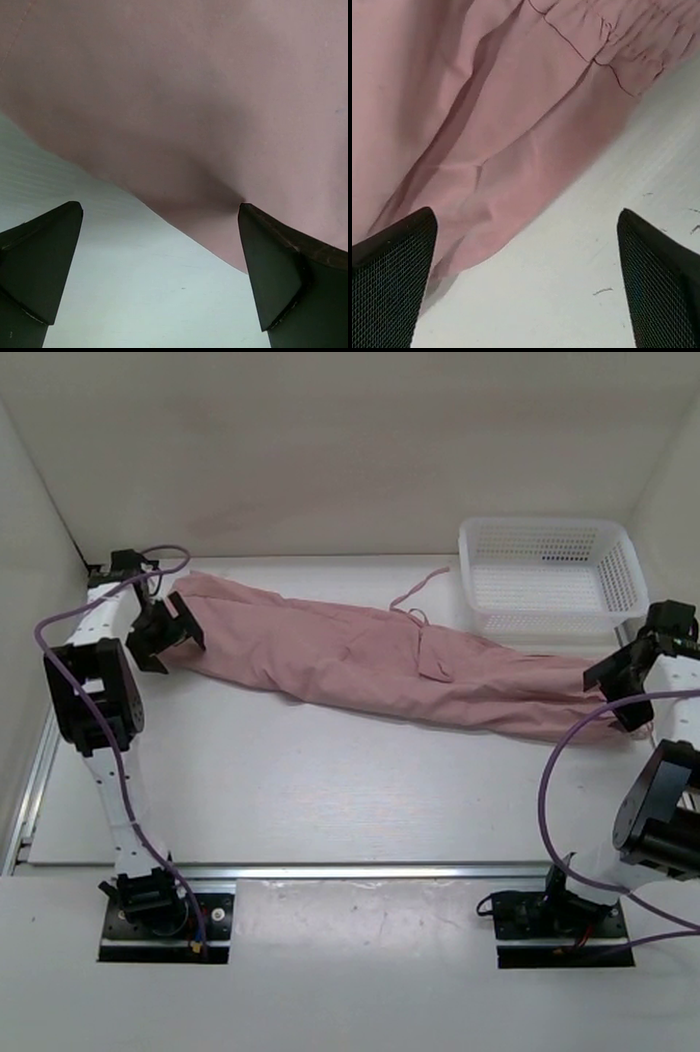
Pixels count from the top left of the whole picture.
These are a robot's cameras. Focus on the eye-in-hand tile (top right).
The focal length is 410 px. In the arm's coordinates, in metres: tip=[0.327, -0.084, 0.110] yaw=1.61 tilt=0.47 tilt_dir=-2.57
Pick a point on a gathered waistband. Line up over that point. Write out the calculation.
Gathered waistband: at (615, 10)
Where the gripper would land: (576, 120)
Error right in the picture ≈ 0.022 m
Error up in the picture ≈ 0.066 m
Picture right, in the arm's axes = (cos(yaw), sin(yaw)) = (cos(1.61), sin(1.61)) = (-0.039, 0.999)
Picture up, in the arm's axes = (-sin(yaw), cos(yaw)) = (-0.999, -0.039)
Move = error right * picture right + error up * picture up = 0.022 * (-0.039, 0.999) + 0.066 * (-0.999, -0.039) = (-0.067, 0.019) m
Goal = tip + move = (0.327, -0.084) + (-0.067, 0.019) = (0.260, -0.065) m
Distance to move = sqrt((-0.067)^2 + 0.019^2) = 0.070 m
Already lined up (within 0.02 m)? 0.070 >= 0.02, so no
